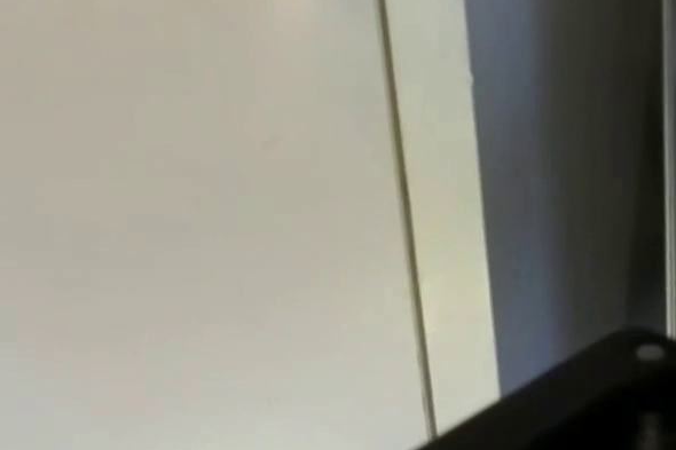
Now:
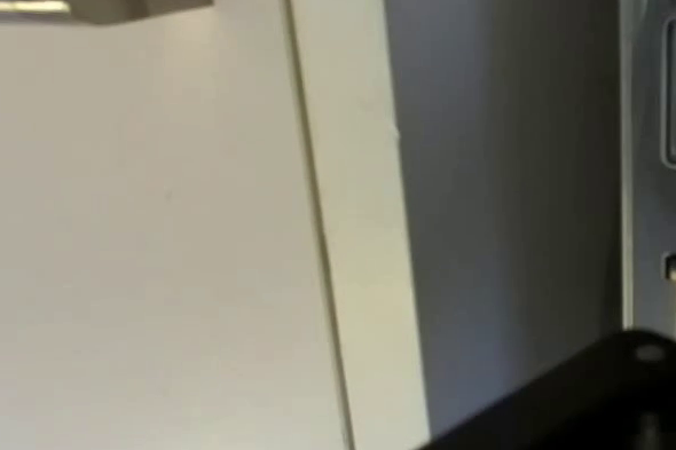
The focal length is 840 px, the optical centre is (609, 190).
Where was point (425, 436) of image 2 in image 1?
[492, 353]
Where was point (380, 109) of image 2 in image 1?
[457, 58]
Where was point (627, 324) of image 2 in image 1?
[669, 250]
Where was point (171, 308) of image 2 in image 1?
[268, 244]
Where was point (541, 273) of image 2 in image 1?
[585, 221]
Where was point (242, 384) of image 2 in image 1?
[329, 311]
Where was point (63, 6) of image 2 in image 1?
out of view
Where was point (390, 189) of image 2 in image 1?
[464, 129]
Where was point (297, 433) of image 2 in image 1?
[377, 355]
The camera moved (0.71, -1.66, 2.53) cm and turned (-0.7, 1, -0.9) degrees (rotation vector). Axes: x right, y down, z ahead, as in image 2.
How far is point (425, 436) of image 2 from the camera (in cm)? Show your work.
In image 1: (492, 353)
Lens distortion: small
Corrected for the turn = (492, 353) rotated by (0.7, -1, 0.9) degrees = (475, 341)
Disparity in y = 341 − 436 = -95 px
Pixels from centre = 341 − 190 = 151 px
Depth = (focal length × move down − pixels from centre × move ahead) ÷ disparity = (840 × (-1.66) − 151 × 2.53) ÷ (-95) = (-1394.4 − 382.03) ÷ (-95) = -1776.43 ÷ (-95) = 18.7 cm
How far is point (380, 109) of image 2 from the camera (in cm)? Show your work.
In image 1: (457, 58)
Lens distortion: small
Corrected for the turn = (457, 58) rotated by (0.7, -1, 0.9) degrees = (444, 45)
Disparity in x = 444 − 380 = 64 px
Pixels from centre = 444 − 609 = -165 px
Depth = (focal length × move right − pixels from centre × move ahead) ÷ disparity = (840 × 0.71 − (-165) × 2.53) ÷ 64 = (596.4 − (-417.45)) ÷ 64 = 1013.85 ÷ 64 = 15.8 cm
